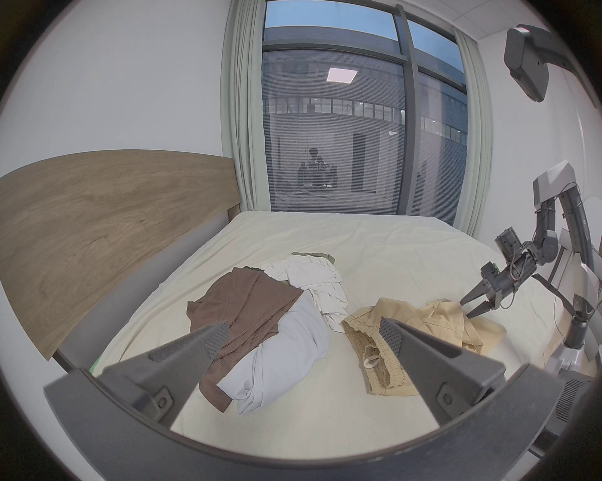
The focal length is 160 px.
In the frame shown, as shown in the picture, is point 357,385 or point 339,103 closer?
point 357,385

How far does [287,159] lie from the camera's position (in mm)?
1380

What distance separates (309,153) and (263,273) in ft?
4.090

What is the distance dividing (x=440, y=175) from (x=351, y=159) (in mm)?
1005

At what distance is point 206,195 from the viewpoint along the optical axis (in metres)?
0.833

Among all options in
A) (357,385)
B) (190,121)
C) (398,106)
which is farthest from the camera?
(398,106)

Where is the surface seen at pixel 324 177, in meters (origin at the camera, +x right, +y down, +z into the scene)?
(0.203, -0.601, 1.452)

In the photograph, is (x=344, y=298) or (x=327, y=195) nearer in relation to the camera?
(x=344, y=298)

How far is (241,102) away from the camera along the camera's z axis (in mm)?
955

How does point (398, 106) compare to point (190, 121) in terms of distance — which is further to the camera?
point (398, 106)

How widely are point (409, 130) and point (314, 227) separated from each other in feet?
4.400

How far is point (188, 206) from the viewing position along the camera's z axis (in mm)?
679

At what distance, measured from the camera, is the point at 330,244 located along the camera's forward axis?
803 millimetres

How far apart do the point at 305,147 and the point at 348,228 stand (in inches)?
34.08

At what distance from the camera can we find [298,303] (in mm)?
426

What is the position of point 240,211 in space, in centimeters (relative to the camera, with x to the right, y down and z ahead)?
(-54.1, -26.5, 137.3)

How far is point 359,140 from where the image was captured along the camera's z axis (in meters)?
1.294

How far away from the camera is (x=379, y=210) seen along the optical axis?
159.3 cm

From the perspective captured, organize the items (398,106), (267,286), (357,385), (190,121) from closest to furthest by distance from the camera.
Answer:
(357,385), (267,286), (190,121), (398,106)

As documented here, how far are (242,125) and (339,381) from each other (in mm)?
1502

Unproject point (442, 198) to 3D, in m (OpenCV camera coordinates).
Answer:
(1.543, -0.483, 1.416)

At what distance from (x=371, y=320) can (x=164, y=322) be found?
1.790 ft

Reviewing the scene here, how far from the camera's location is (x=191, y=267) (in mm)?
576
